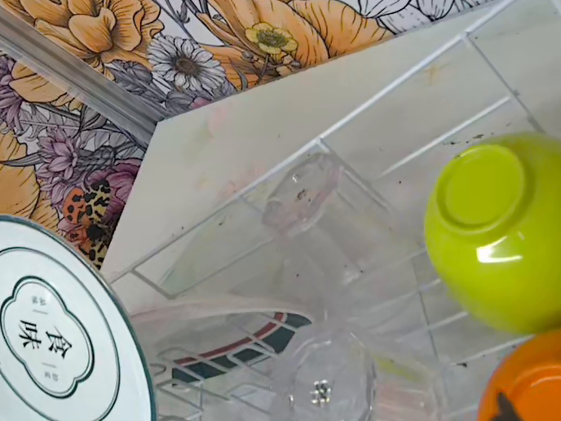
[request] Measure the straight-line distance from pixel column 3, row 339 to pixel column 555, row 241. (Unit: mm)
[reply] About 330 millimeters
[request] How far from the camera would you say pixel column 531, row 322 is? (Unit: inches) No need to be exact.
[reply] About 12 inches
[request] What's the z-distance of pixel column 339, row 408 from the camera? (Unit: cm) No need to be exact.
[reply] About 29 centimeters
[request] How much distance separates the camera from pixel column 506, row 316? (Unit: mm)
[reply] About 319 millimeters
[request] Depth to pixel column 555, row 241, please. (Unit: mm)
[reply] About 292 millimeters
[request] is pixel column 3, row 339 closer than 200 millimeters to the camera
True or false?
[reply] False
